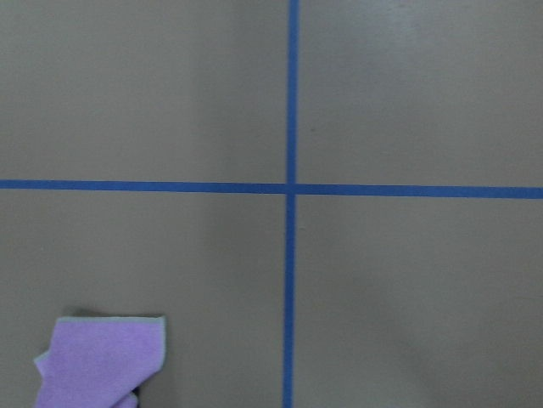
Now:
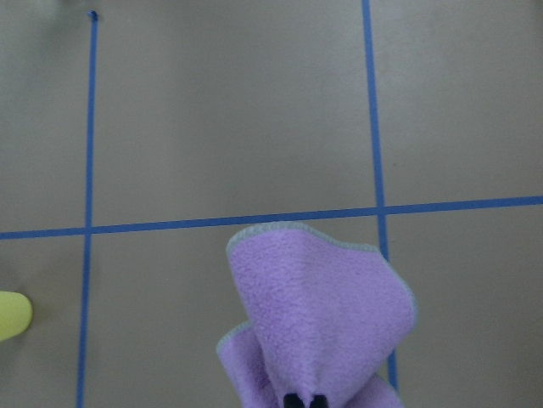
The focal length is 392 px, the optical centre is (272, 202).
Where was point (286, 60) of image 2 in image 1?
out of view
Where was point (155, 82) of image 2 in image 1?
out of view
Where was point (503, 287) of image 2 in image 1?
[429, 294]
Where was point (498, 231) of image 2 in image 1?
[432, 225]
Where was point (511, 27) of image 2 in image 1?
out of view
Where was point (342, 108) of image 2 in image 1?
[253, 48]
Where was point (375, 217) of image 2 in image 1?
[283, 196]
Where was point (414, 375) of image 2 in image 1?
[311, 385]
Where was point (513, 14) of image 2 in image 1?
out of view
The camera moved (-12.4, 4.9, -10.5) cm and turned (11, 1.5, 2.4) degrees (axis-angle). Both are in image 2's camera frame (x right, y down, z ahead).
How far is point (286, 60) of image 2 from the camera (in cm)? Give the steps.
Match in image 1: out of view, so can't triangulate
Estimated depth ≈ 53.1 cm
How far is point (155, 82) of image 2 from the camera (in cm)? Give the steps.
Match in image 1: out of view, so can't triangulate
Estimated depth ≈ 55.9 cm
